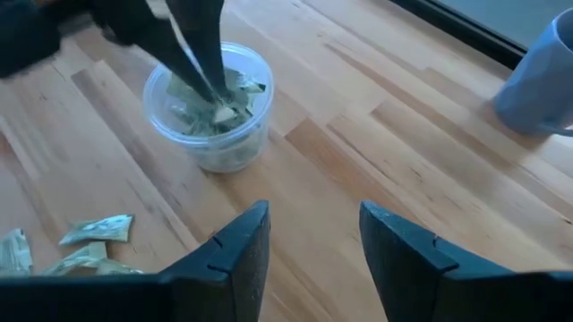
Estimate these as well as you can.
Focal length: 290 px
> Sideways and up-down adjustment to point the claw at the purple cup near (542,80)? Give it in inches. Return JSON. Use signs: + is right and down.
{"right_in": 8.6, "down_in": -1.3}
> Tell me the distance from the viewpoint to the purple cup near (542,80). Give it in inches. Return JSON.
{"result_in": 10.4}
